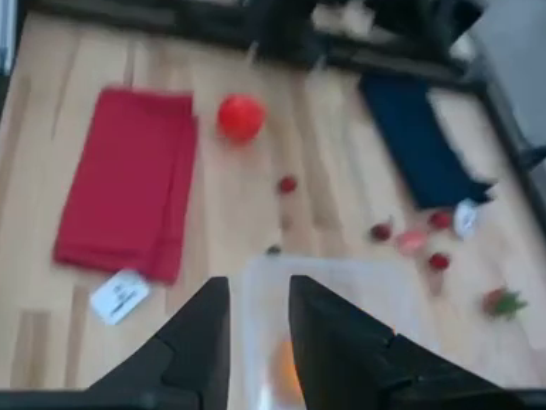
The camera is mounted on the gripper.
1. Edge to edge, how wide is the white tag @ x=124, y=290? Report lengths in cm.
roughly 3.5 centimeters
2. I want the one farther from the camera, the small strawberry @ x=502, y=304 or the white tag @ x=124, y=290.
the small strawberry
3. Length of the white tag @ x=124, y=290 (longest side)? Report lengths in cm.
roughly 5.4 centimeters
